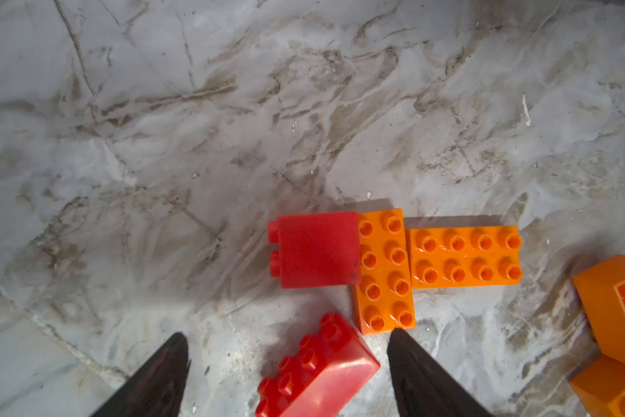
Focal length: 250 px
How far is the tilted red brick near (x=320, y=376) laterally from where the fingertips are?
Approximately 17 millimetres to the right.

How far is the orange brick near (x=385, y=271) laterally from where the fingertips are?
Approximately 57 millimetres to the right.

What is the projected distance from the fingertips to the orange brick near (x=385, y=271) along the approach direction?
Around 48 millimetres to go.

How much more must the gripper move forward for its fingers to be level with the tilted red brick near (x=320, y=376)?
About 10 millimetres.

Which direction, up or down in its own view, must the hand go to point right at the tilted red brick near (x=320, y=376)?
That's a move down.

